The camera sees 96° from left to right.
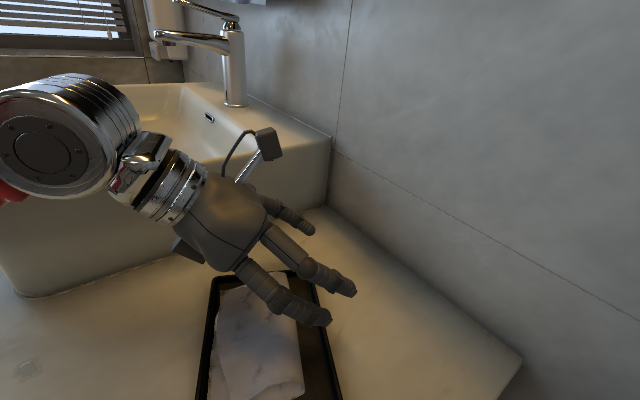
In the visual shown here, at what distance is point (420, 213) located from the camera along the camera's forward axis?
37.4 centimetres

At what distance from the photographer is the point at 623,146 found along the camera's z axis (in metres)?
0.212

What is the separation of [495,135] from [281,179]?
11.27 inches

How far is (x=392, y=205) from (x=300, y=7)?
13.59 inches

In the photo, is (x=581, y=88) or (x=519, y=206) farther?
(x=519, y=206)

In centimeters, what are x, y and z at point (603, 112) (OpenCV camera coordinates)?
(21.2, -6.6, 21.6)

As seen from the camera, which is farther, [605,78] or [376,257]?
[376,257]

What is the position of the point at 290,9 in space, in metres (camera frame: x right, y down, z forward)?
(-0.049, -0.317, 0.480)

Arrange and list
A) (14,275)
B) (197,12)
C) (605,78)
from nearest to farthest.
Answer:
(605,78) < (14,275) < (197,12)

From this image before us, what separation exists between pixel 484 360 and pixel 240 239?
0.938ft

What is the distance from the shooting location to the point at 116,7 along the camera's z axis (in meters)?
0.988

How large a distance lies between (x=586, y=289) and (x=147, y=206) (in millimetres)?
369

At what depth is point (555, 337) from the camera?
282 millimetres

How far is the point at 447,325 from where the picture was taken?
0.339 metres

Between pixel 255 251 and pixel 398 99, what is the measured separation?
11.09 inches

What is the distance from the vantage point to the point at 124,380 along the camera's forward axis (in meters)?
0.260

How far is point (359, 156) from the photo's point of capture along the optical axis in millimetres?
438

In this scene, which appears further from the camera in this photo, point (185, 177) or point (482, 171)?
point (482, 171)

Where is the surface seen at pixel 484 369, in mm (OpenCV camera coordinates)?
(170, 175, 297)

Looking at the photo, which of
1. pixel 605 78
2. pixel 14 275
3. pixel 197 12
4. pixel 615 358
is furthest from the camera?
pixel 197 12

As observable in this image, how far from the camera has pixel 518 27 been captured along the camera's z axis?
0.244m

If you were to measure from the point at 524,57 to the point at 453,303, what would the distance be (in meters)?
0.282

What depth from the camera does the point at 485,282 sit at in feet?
1.071
